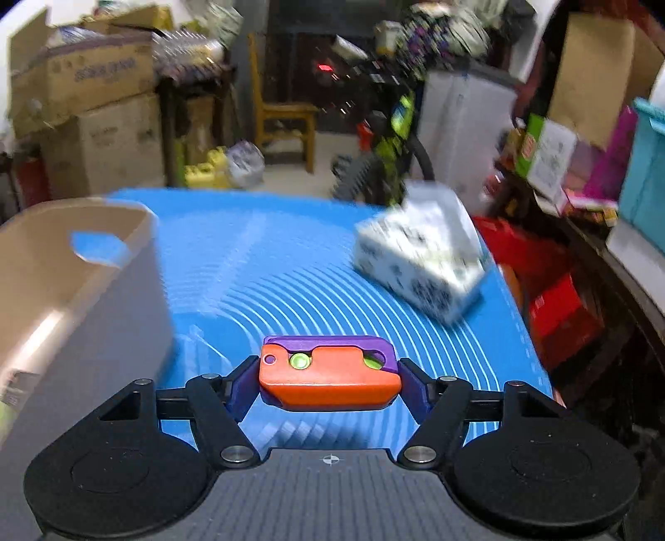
Prompt: To stretch a string straight from the camera to one object, which needs the longer string, the tissue pack or the toy?
Response: the tissue pack

Prompt: Suppose the toy and the tissue pack were shifted, keeping their distances from the camera, so it looked straight through both. Which would be at the back, the tissue pack or the toy?
Response: the tissue pack

